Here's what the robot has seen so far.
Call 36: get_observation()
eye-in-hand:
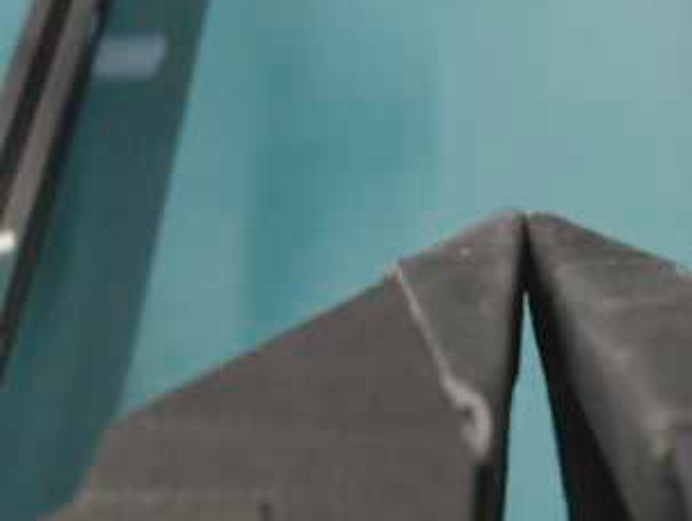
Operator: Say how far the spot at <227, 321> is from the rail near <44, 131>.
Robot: 7.4 cm.
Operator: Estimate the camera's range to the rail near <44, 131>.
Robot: 42.7 cm.
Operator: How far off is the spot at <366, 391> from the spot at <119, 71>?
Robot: 41.0 cm.
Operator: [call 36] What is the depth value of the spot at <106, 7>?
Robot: 48.7 cm.
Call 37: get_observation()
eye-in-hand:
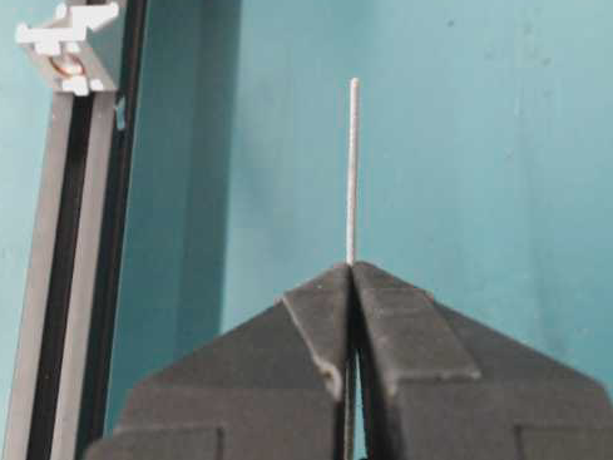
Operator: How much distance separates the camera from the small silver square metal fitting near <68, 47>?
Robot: 22.2 cm.
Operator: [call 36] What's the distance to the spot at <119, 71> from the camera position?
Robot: 49.7 cm.
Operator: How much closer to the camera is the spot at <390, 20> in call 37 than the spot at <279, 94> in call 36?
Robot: 20.7 cm.
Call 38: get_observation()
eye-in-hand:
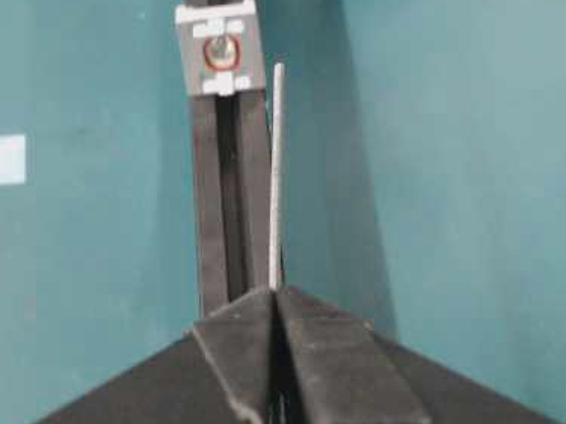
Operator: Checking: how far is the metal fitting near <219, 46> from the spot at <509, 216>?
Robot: 9.4 cm.
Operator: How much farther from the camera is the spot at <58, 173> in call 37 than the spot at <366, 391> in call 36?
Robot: 13.5 cm.
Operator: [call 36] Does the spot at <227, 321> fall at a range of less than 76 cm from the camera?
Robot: Yep.
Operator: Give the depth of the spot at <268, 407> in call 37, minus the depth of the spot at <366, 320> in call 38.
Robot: -17.0 cm.
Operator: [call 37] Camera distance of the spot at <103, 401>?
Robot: 22.8 cm.
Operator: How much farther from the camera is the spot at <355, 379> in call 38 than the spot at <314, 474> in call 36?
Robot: 2.1 cm.
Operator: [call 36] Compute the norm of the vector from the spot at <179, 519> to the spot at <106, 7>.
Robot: 41.9 cm.
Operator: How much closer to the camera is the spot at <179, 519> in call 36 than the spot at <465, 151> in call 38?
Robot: 20.3 cm.
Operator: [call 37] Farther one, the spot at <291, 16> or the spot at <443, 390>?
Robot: The spot at <291, 16>.
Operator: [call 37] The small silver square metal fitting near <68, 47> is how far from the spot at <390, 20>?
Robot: 11.6 cm.
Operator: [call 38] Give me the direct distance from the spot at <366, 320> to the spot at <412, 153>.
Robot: 5.7 cm.
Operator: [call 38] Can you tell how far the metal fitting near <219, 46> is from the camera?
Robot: 24.1 cm.
